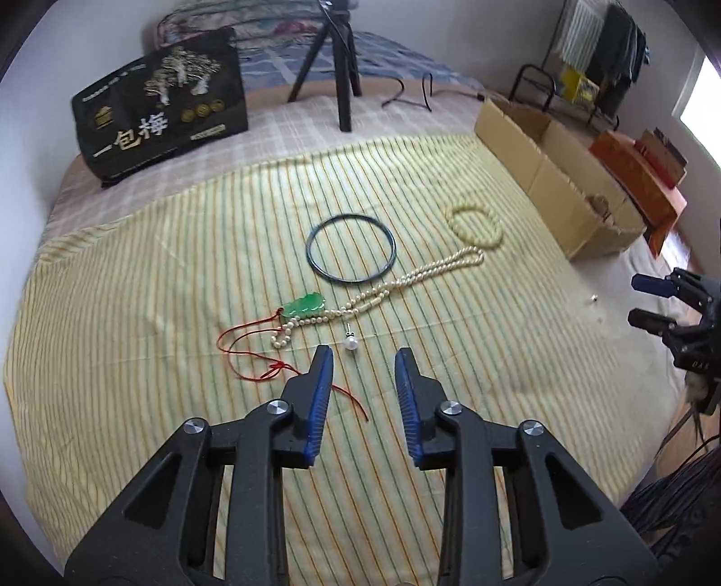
Tell me how much more distant the tripod at pixel <339, 66> is than the green jade pendant at pixel <304, 305>.
Estimated 9.1 cm.
Tell me how much more distant the black printed bag at pixel <162, 113> is than the pearl earring at pixel <350, 344>.
Estimated 5.0 cm.
Tell me how much more distant point <333, 258> is than point <273, 380>.
Estimated 5.2 cm.
If I'm looking through this camera, how far away is point <574, 288>?
Depth: 22.2 cm.
Point <180, 417> and point <537, 82>: which is further from the camera?
Point <537, 82> is the more distant one.
What's the camera's distance to point <549, 271>?
Point <549, 271> sits about 22.8 cm away.
